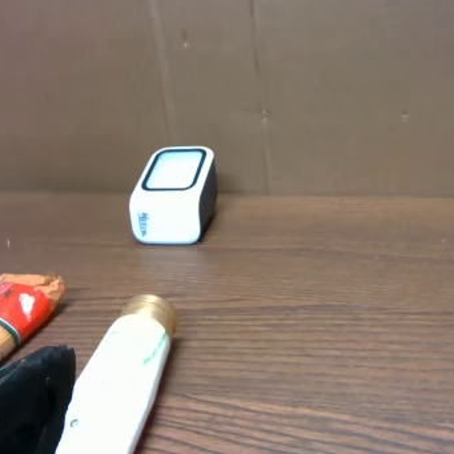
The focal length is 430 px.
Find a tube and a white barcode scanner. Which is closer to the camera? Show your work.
Tube: at (115, 389), depth ≈ 29.0 cm
White barcode scanner: at (173, 196), depth ≈ 52.3 cm
Compare the depths: 29.0 < 52.3
Closer: tube
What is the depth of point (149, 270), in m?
0.490
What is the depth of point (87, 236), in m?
0.581
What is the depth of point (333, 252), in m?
0.500
